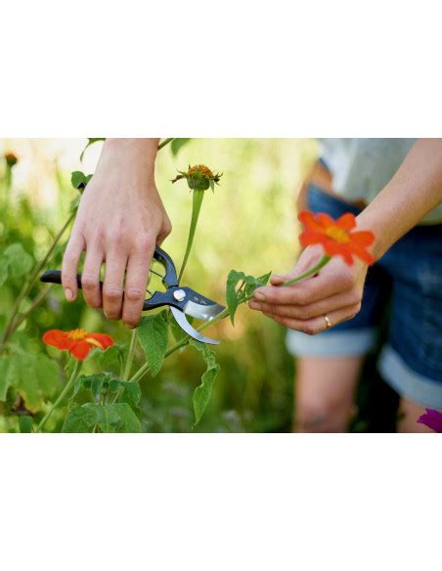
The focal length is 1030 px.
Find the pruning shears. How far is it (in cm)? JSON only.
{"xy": [169, 297], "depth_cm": 112.7}
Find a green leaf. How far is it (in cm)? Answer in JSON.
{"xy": [205, 380], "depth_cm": 107.3}
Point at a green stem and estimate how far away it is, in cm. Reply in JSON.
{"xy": [226, 314], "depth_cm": 108.4}
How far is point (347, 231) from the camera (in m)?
0.997
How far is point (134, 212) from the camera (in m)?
1.105
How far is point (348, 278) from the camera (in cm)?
105.5
